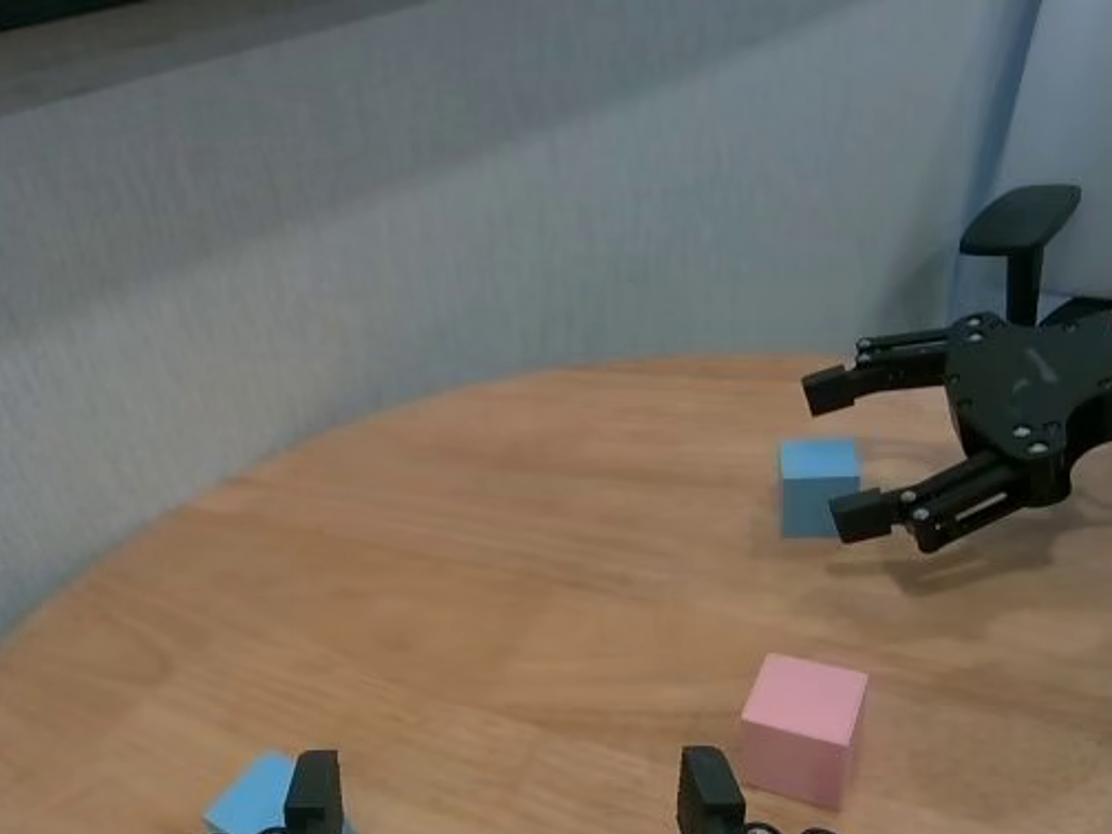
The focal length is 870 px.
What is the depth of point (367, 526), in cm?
43.9
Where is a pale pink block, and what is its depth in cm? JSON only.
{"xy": [802, 715], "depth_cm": 25.2}
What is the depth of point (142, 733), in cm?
34.6
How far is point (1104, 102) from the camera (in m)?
1.031
